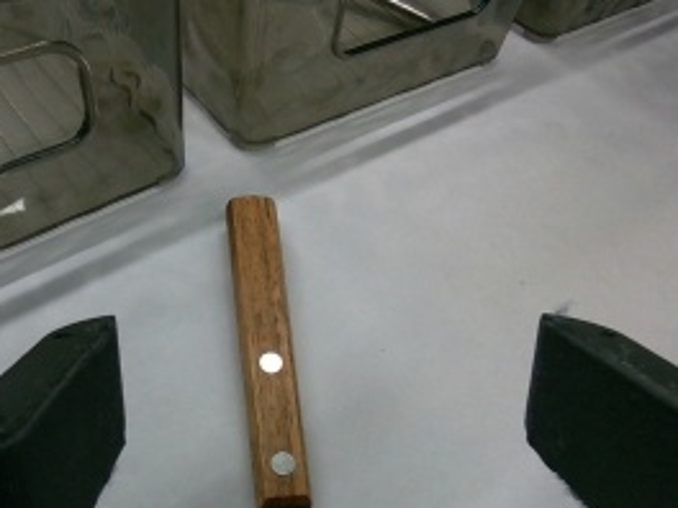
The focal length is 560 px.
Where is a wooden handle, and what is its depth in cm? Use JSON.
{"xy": [281, 468], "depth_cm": 13.5}
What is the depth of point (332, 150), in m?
0.22
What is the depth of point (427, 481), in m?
0.15
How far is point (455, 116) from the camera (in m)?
0.24
